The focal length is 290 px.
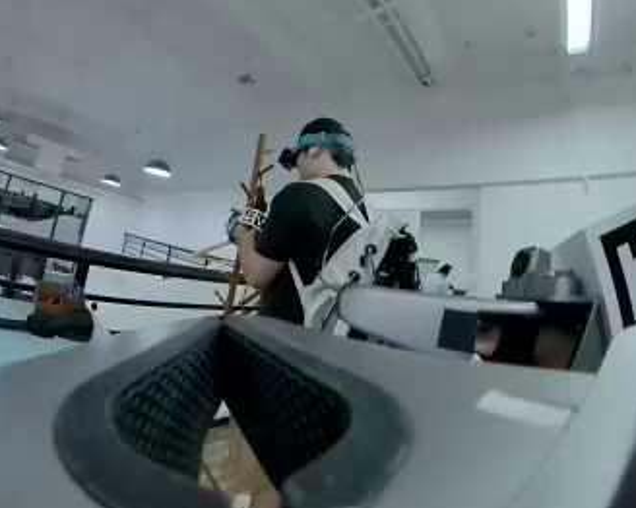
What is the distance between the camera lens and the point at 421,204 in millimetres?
5394

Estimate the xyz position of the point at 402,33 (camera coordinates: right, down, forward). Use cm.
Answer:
(101.5, -214.7, 254.1)

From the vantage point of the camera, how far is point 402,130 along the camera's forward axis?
12.357ft

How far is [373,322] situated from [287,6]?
3.377 m

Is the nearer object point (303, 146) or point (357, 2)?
point (303, 146)

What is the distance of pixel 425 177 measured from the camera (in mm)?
3662

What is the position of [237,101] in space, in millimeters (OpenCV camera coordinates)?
(-1251, -2521, 4295)

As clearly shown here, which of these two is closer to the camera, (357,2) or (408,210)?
(357,2)

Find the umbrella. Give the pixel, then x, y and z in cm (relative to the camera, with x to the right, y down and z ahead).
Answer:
(20, 322), at (-91.5, 29.9, 65.6)

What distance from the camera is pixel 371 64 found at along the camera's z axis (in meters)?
3.320

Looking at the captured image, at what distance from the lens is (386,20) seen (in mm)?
2411

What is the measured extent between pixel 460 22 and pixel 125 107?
5421 mm

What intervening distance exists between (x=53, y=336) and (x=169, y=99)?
475.0cm

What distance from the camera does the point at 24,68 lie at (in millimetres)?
2494

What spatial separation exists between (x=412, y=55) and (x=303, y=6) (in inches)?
52.84

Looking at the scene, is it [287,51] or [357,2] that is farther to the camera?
[287,51]

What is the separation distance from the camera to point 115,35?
2.454 metres

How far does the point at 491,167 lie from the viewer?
3.273 meters
